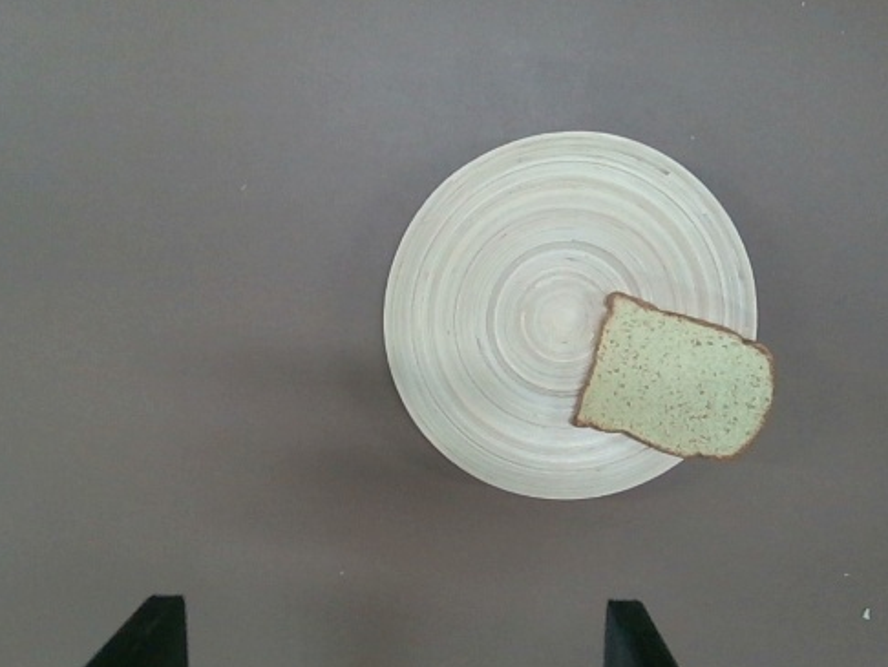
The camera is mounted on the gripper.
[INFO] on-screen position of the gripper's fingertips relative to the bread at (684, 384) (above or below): below
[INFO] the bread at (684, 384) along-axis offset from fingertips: 39.5 cm
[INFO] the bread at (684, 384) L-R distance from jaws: right: 19.9 cm
